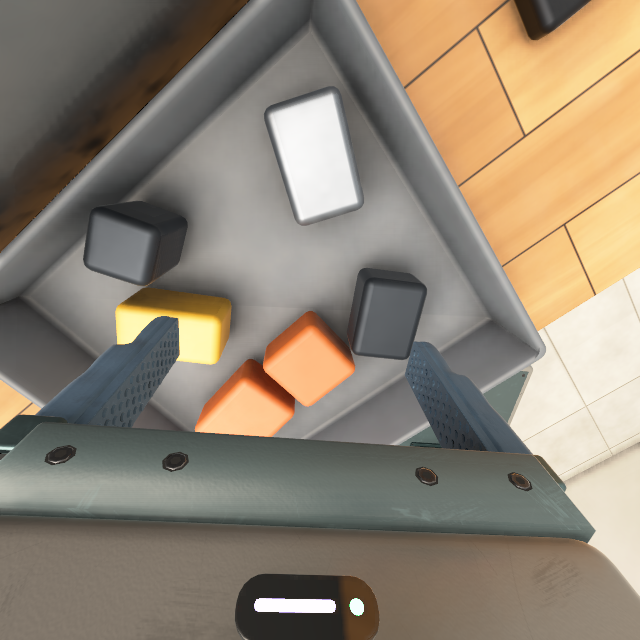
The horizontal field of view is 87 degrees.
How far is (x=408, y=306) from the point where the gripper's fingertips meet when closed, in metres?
0.173

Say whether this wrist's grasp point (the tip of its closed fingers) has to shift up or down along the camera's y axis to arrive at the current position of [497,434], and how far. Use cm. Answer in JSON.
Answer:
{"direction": "down", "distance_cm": 2.2}

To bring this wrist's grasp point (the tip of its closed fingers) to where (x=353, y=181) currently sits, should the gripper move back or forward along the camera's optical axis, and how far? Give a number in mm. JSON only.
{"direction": "forward", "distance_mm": 102}

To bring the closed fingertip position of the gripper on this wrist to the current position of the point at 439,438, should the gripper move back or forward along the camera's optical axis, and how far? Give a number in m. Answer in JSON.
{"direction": "back", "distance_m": 0.036}

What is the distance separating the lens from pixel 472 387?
0.130 meters

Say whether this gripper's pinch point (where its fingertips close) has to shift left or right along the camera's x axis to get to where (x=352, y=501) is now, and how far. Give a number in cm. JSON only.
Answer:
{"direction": "right", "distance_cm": 1.7}

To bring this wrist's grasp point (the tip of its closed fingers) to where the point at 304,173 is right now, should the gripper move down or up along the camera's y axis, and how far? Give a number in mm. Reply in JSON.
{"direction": "up", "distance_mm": 126}

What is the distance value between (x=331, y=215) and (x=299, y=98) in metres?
0.085

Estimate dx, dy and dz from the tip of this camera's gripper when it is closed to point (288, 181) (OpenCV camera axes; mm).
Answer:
(-14, -121, 99)

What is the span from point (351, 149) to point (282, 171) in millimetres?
55

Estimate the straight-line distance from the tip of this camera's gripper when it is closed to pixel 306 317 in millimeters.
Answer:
175

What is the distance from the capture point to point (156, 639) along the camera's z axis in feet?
0.132

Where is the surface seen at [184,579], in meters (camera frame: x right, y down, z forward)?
(-0.019, 0.036, 0.046)

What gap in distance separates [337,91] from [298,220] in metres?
0.094

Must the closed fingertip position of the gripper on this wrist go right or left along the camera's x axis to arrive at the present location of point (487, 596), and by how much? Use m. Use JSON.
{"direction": "right", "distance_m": 0.035}

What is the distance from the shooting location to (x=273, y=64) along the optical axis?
273 mm

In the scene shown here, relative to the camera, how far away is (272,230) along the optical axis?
12.73 inches

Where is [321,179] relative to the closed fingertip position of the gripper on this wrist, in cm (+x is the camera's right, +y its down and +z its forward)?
(1.2, -12.3, 9.9)

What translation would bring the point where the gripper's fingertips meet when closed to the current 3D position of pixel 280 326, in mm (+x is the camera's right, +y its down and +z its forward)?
(-32, -6, 199)

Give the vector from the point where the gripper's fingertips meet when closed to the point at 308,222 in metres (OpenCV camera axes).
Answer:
(0.001, -0.093, 0.113)
